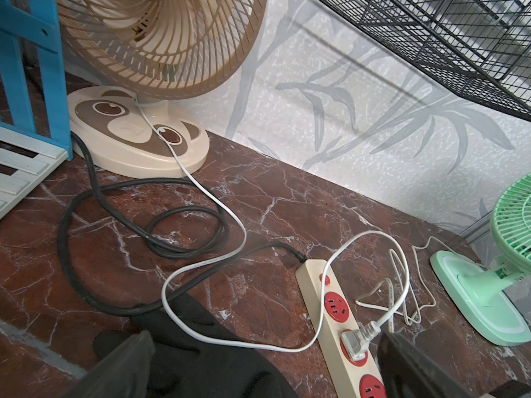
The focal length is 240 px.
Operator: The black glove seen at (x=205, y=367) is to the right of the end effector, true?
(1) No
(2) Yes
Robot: (1)
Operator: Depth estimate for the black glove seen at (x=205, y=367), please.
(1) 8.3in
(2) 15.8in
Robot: (1)
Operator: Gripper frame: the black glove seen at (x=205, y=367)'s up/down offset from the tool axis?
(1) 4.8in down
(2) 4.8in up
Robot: (1)
